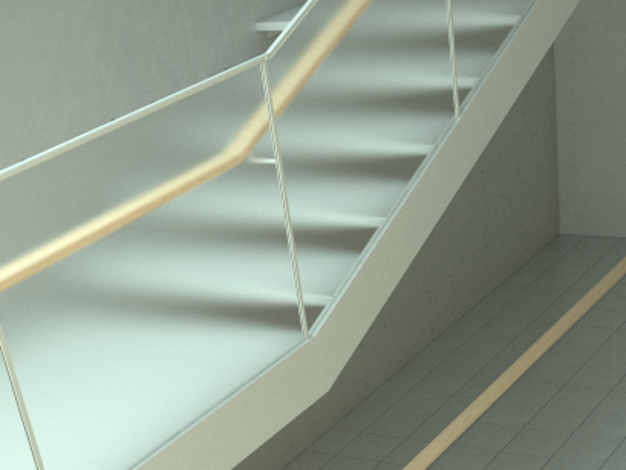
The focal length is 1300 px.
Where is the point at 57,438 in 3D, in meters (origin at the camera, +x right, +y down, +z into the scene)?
(-0.80, 0.60, 4.15)

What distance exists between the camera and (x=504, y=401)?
8.49 meters

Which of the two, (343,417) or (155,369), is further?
(343,417)

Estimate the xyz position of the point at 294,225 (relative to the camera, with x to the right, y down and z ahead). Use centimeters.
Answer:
(-7, -3, 525)

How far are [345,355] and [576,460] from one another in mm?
2580

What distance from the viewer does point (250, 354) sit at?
16.5 feet

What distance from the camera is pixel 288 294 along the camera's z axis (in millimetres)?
5225

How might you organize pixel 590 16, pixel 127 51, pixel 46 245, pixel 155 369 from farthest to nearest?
pixel 590 16 → pixel 127 51 → pixel 155 369 → pixel 46 245

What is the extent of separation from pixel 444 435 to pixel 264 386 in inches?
55.4

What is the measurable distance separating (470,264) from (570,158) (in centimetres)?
166

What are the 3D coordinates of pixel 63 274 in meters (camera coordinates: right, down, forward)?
(-0.75, 0.12, 4.19)

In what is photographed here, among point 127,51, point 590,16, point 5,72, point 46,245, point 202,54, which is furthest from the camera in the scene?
point 590,16

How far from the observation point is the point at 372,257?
225 inches

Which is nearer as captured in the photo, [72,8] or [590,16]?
[72,8]

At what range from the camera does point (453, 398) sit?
28.4ft

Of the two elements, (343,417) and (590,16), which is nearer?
(343,417)

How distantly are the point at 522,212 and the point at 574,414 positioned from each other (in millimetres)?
2869

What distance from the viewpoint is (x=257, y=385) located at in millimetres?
5030

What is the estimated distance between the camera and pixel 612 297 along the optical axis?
9941mm

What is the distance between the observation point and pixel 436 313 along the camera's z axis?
9650mm

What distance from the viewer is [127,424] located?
4429 millimetres

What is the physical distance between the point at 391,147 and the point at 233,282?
1211 mm

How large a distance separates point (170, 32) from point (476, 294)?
12.6ft
